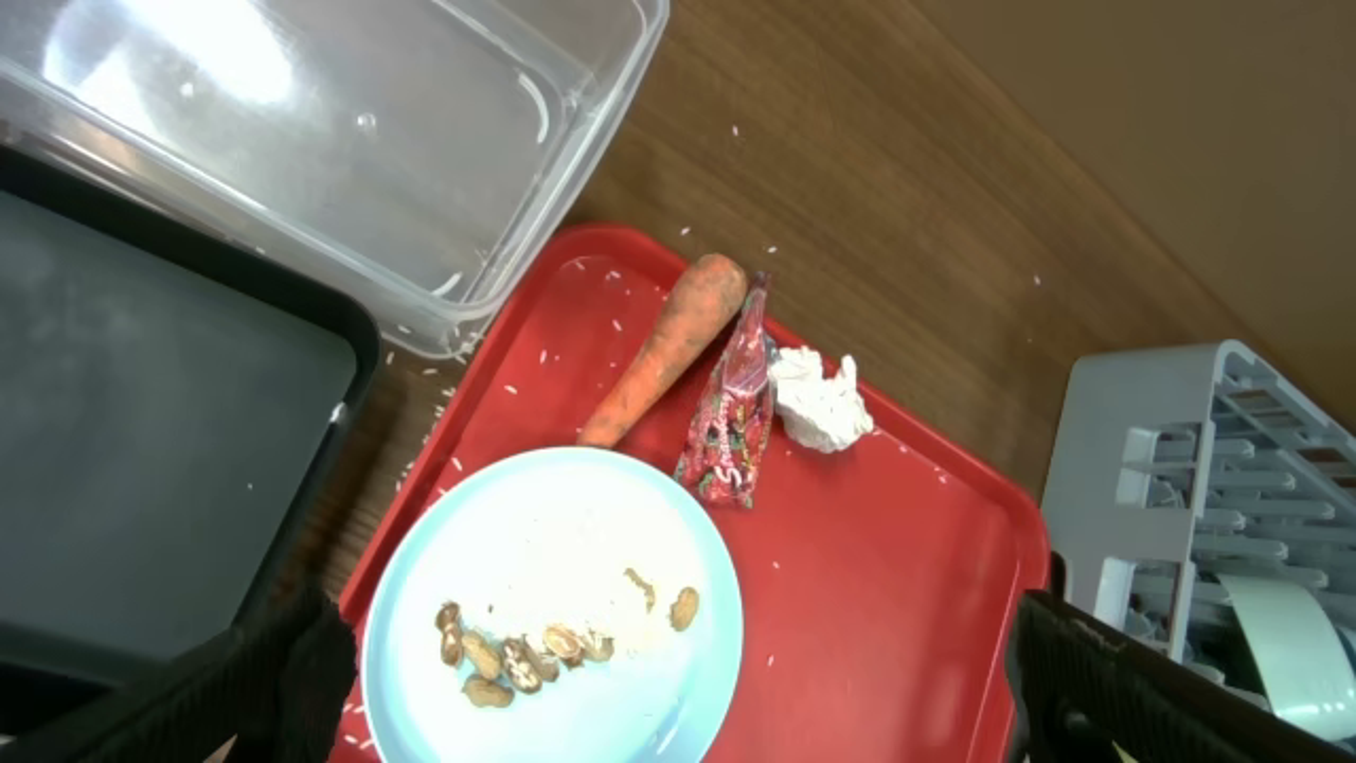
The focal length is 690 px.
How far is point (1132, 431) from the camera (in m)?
0.476
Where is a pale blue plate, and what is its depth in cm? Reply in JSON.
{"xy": [632, 708], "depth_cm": 35.0}
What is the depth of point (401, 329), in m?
0.327
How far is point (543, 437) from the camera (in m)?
0.354
